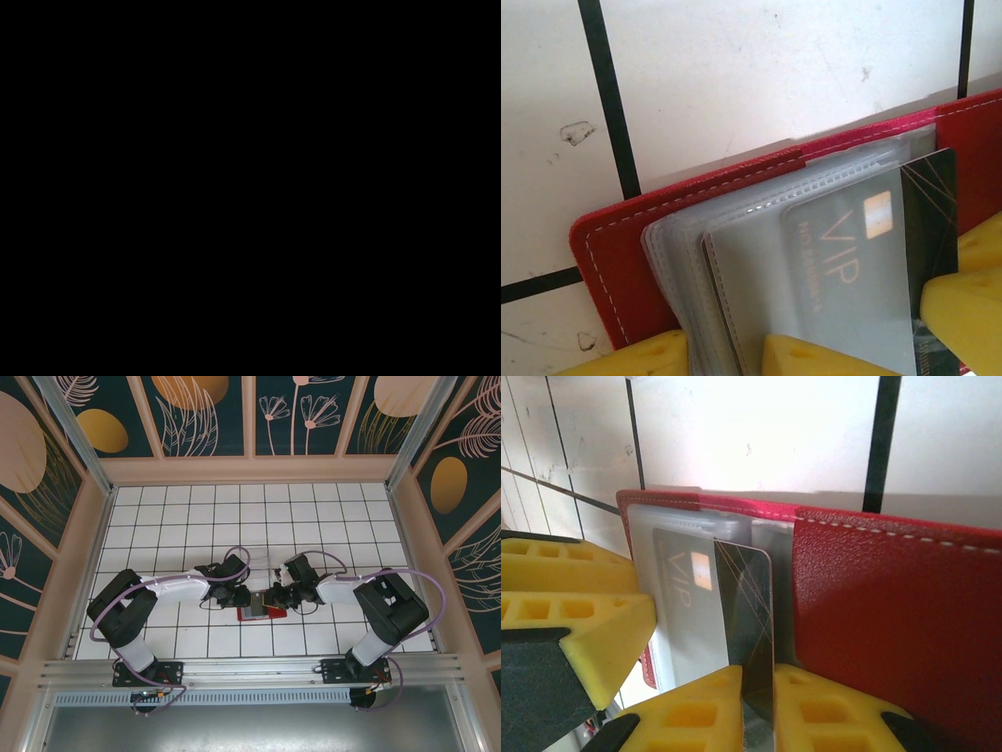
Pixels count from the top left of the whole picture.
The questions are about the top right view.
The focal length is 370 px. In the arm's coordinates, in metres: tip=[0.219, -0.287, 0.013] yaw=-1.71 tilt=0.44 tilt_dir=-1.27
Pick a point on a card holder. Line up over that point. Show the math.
Card holder: at (611, 258)
Where the gripper would land: (729, 349)
Error right in the picture ≈ -0.026 m
Error up in the picture ≈ 0.028 m
Picture right, in the arm's axes = (cos(yaw), sin(yaw)) = (cos(-1.71), sin(-1.71)) = (-0.139, -0.990)
Picture up, in the arm's axes = (-sin(yaw), cos(yaw)) = (0.990, -0.139)
Move = error right × picture right + error up × picture up = -0.026 × (-0.139, -0.990) + 0.028 × (0.990, -0.139) = (0.031, 0.022) m
New position = tip + move = (0.219, -0.287) + (0.031, 0.022) = (0.250, -0.265) m
Distance to move = √(0.031² + 0.022²) = 0.038 m
Already lined up (within 0.02 m)? 0.038 ≥ 0.02, so no
